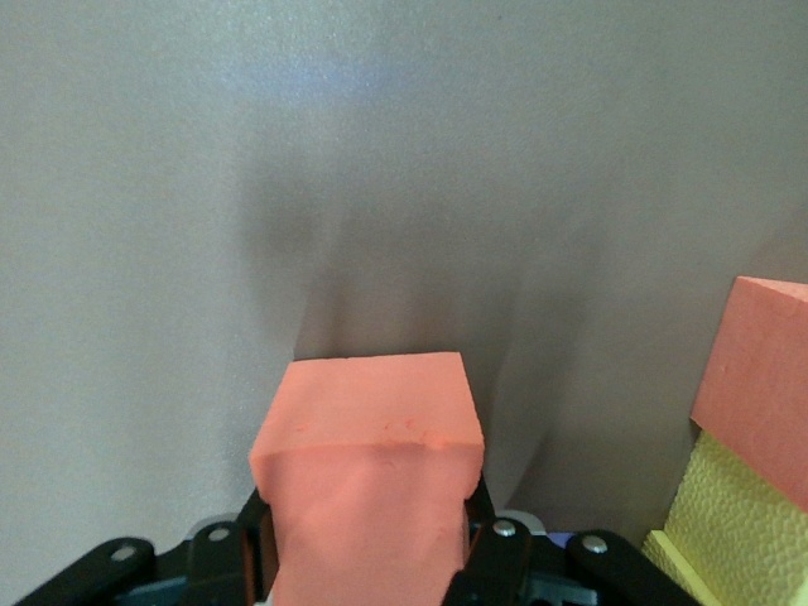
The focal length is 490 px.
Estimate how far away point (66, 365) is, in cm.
17.5
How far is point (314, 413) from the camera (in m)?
0.14
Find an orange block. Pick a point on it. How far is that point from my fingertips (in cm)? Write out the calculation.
Where the fingertips would meet: pixel (374, 482), depth ~ 16.4 cm
Orange block: pixel (753, 392), depth ~ 17.4 cm
Forward = object depth - fingertip depth = 17.4 - 16.4 = 1.0 cm
Right of the fingertips ~ 13.6 cm
Down from the fingertips ~ -2.8 cm
Straight-line distance = sqrt(forward**2 + right**2 + down**2) = sqrt(1.0**2 + 13.6**2 + (-2.8)**2) = 13.9 cm
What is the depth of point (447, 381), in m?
0.15
